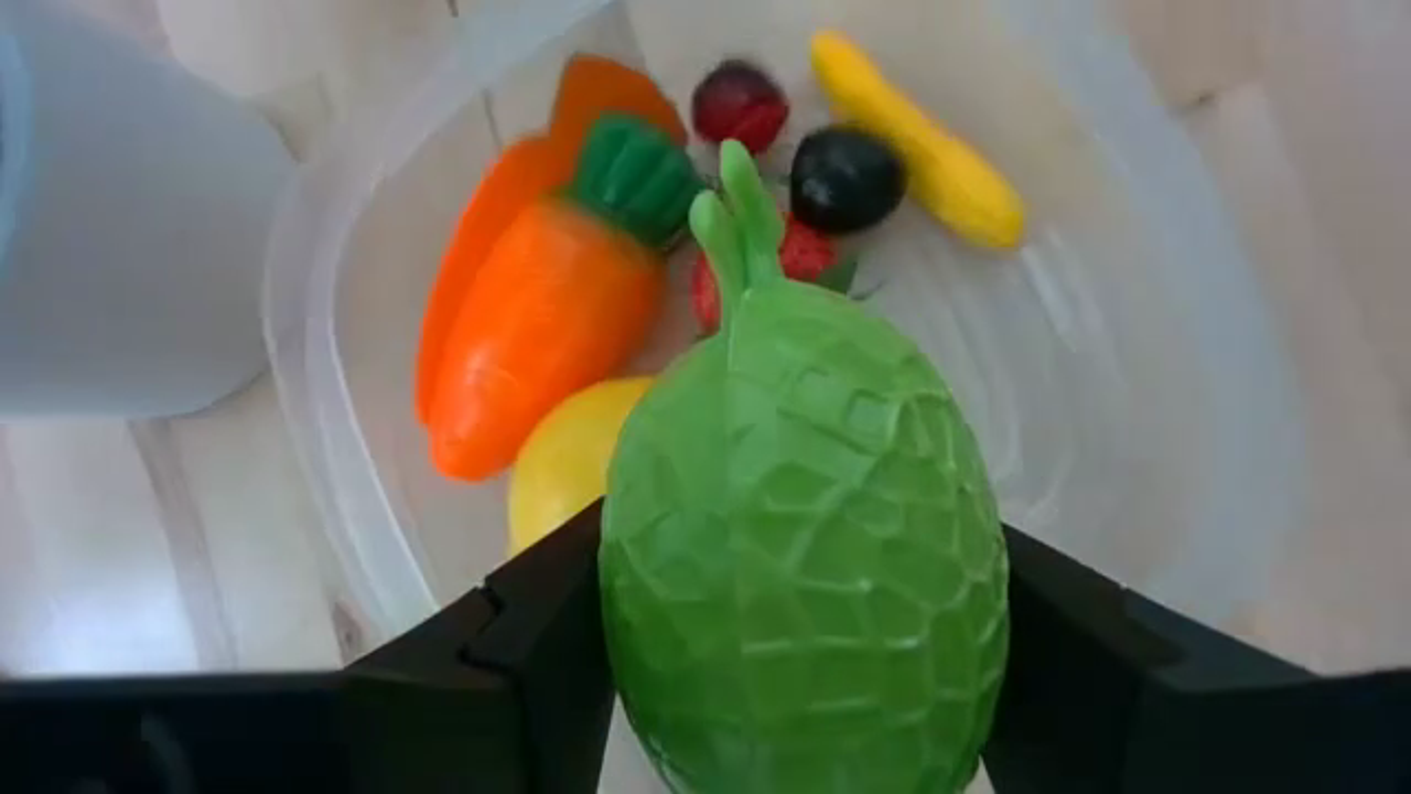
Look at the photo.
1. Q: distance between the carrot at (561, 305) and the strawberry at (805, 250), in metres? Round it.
approximately 0.06 m
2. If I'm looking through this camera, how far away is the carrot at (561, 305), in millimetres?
approximately 175 mm
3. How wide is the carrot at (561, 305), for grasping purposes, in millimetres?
approximately 43 mm
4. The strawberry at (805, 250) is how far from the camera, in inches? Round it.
approximately 7 in
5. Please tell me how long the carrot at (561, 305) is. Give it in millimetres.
approximately 99 mm
